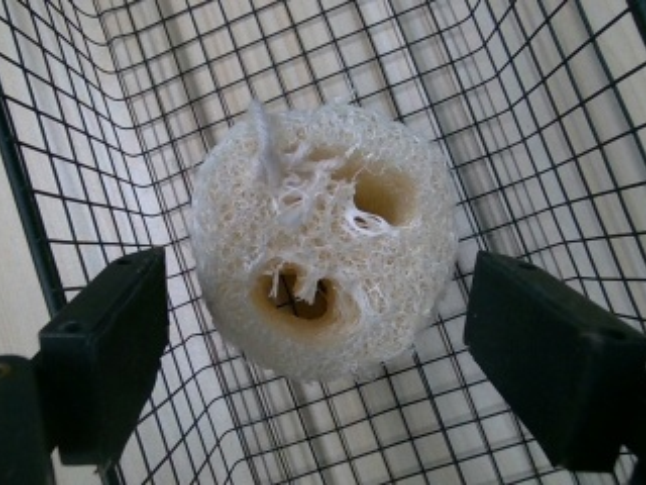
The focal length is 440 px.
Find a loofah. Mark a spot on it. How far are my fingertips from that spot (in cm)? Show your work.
Where the fingertips would meet: pixel (308, 267), depth ≈ 11.2 cm
Loofah: pixel (324, 237), depth ≈ 9.5 cm
Forward = object depth - fingertip depth = 9.5 - 11.2 = -1.7 cm
Right of the fingertips ≈ 0.2 cm
Down from the fingertips ≈ -0.8 cm
Straight-line distance = √(forward² + right² + down²) = √((-1.7)² + 0.2² + (-0.8)²) = 1.9 cm
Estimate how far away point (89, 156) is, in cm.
19.1
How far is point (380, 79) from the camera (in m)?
0.176
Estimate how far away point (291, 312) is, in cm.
9.9
